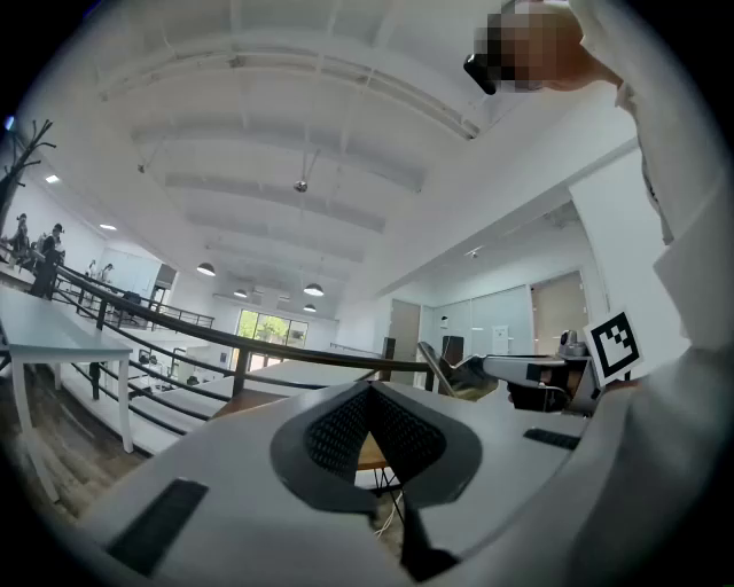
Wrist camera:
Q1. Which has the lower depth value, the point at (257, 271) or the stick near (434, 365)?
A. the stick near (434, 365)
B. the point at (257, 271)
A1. A. the stick near (434, 365)

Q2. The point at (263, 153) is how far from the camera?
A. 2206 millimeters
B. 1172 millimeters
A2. A. 2206 millimeters

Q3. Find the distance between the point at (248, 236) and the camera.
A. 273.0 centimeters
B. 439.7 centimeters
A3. B. 439.7 centimeters

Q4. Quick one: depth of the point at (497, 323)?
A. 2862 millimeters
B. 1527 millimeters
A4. A. 2862 millimeters

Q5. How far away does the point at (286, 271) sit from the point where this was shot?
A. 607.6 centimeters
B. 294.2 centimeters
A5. A. 607.6 centimeters

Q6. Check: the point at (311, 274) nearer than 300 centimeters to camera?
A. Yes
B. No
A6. B. No

